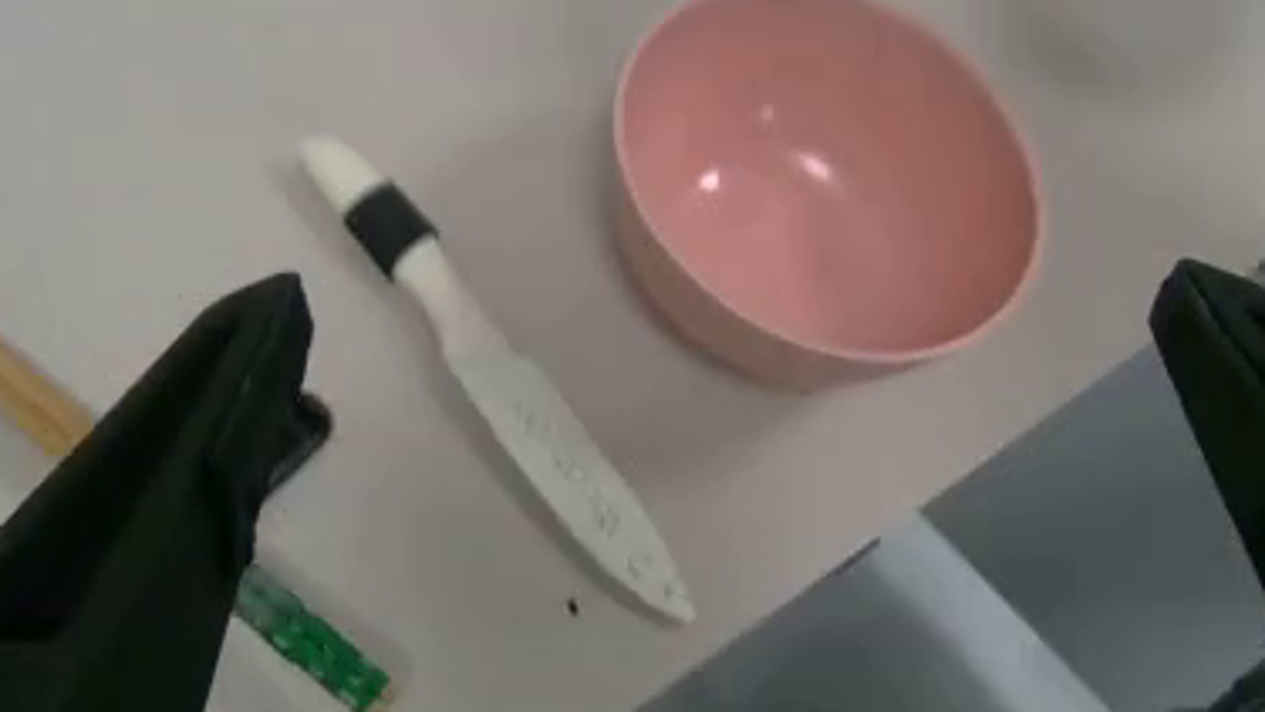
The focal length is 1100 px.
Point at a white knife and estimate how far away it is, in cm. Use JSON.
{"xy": [524, 413], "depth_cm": 35.6}
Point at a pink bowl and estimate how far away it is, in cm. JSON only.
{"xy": [824, 163], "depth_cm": 41.7}
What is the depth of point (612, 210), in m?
0.410
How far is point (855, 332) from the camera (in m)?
0.401
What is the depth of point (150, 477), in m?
0.097
